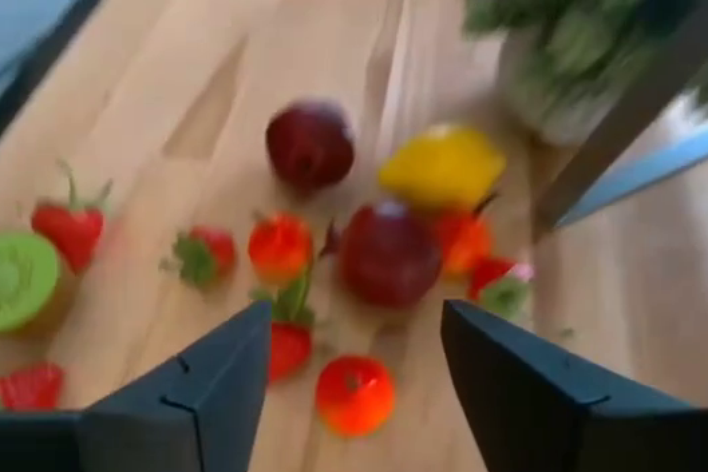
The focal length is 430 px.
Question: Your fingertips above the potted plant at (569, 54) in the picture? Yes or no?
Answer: no

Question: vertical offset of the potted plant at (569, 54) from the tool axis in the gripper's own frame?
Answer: up 6.5 centimetres

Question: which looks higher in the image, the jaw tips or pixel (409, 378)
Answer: the jaw tips

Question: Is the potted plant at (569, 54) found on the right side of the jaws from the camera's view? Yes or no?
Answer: yes

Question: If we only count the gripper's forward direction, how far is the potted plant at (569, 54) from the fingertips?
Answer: 8.9 centimetres

